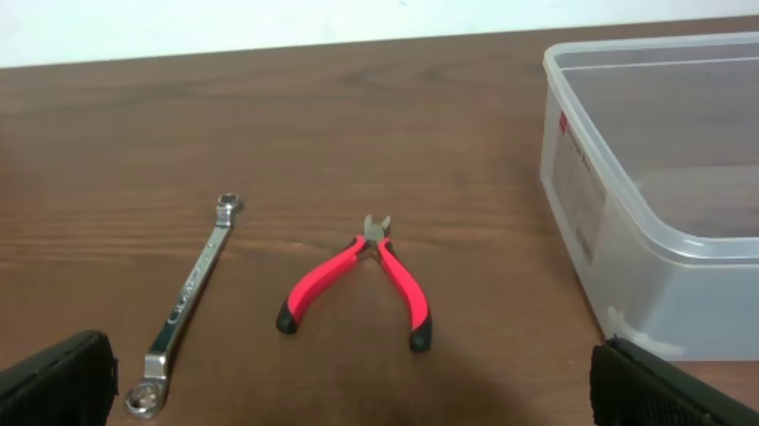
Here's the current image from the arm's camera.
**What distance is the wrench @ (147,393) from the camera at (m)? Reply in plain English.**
Around 0.256 metres.

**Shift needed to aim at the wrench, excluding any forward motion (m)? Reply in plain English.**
Shift 0.108 metres left and 0.137 metres down.

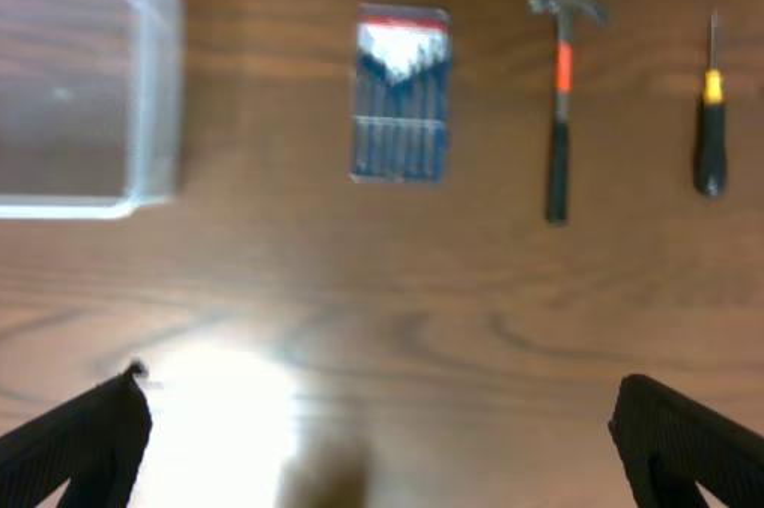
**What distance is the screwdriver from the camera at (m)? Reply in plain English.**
Around 0.390 metres.

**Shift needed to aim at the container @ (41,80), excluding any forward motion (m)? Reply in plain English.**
Shift 0.253 metres left and 0.027 metres up.

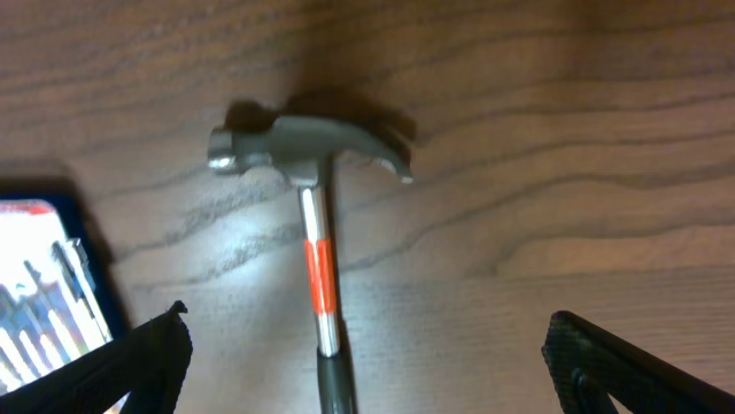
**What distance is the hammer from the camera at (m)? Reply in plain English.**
Around 0.120 metres.

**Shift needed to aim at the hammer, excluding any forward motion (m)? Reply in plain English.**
Shift 0.022 metres left and 0.038 metres up.

